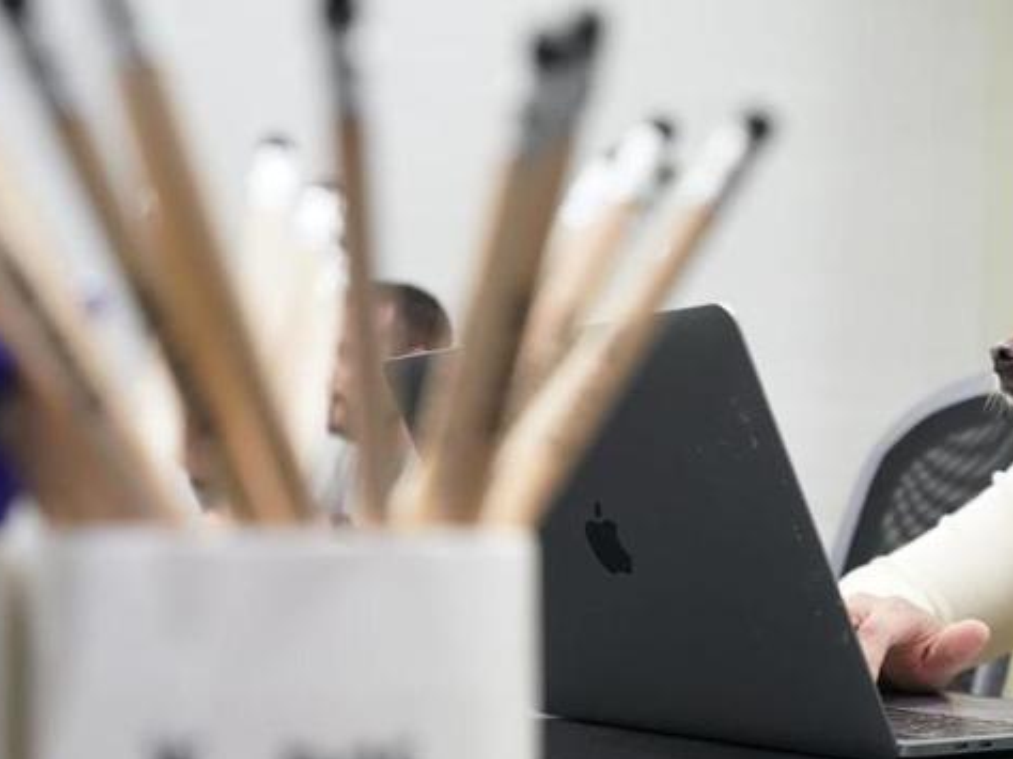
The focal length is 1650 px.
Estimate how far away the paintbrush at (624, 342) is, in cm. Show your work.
Opposite edges: (764, 113), (488, 527)
Real span across the view ≈ 7.1 cm
Span in the image = √((764 - 488)² + (527 - 113)²) = 498 px
Depth = focal length × real span / span in the image = 1650 × 7.1 / 498 = 23.5 cm
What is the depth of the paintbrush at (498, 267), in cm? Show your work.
Opposite edges: (569, 19), (434, 525)
Real span across the view ≈ 6.6 cm
Span in the image = √((569 - 434)² + (525 - 19)²) = 524 px
Depth = focal length × real span / span in the image = 1650 × 6.6 / 524 = 20.8 cm
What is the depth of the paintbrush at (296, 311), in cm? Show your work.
Opposite edges: (298, 149), (298, 465)
Real span across the view ≈ 5.0 cm
Span in the image = 465 - 149 = 316 px
Depth = focal length × real span / span in the image = 1650 × 5.0 / 316 = 26.1 cm
